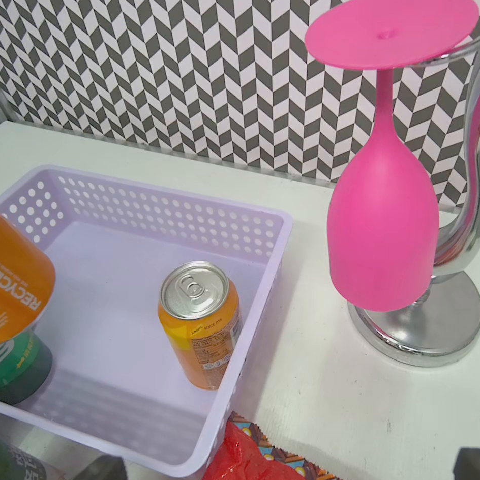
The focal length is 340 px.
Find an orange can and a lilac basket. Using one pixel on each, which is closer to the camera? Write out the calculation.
Orange can: pixel (200, 298), depth ≈ 27.2 cm
Lilac basket: pixel (116, 232), depth ≈ 45.2 cm
Compare the depths: 27.2 < 45.2
Closer: orange can
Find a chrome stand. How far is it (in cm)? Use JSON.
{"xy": [424, 334], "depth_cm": 34.9}
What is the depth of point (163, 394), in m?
0.32
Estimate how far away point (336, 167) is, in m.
0.52
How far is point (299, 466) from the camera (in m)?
0.27
